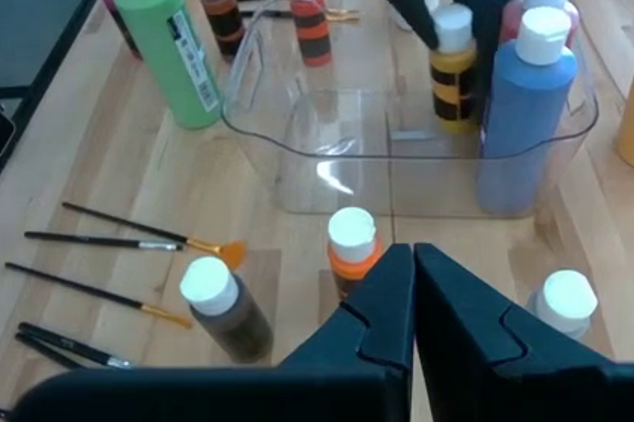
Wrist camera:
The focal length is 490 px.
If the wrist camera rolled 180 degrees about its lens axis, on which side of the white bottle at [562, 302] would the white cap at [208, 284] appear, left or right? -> Right
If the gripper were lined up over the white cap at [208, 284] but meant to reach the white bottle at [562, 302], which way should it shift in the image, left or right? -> Right
